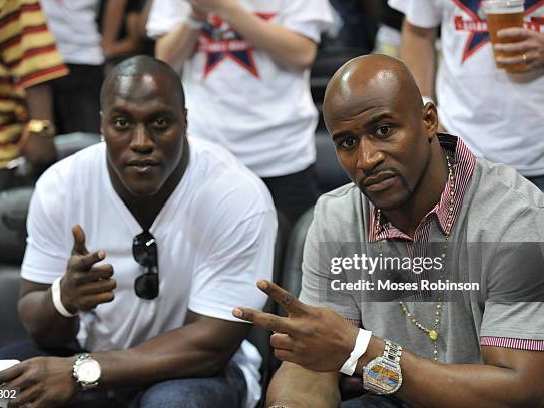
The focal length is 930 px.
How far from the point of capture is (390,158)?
6.84 ft

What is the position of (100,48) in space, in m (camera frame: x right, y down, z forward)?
(-0.85, -0.77, 4.64)

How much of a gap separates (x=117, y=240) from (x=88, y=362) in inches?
14.5

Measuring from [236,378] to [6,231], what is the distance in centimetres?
95

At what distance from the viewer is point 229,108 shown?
10.5ft

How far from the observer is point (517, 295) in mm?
2050

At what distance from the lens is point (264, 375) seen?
2695 millimetres

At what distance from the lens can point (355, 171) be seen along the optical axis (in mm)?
2119

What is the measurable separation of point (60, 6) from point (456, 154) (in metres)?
2.78

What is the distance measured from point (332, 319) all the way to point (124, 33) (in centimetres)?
373

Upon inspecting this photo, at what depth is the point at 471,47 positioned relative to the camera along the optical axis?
2740mm

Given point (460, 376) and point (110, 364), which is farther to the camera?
point (110, 364)

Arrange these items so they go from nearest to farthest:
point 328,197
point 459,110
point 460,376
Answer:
point 460,376 → point 328,197 → point 459,110

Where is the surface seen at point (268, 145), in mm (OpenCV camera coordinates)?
(-10, -197, 3172)

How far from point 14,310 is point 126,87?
34.9 inches

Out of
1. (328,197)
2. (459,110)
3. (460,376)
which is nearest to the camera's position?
(460,376)

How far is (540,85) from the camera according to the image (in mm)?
2685

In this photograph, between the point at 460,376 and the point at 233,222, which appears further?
the point at 233,222

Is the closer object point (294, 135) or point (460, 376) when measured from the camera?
point (460, 376)

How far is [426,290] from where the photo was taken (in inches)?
86.2

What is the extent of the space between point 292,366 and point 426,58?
3.93 ft

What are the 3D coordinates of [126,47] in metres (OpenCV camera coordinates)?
(-0.82, -0.88, 5.27)

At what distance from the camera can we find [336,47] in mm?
4636
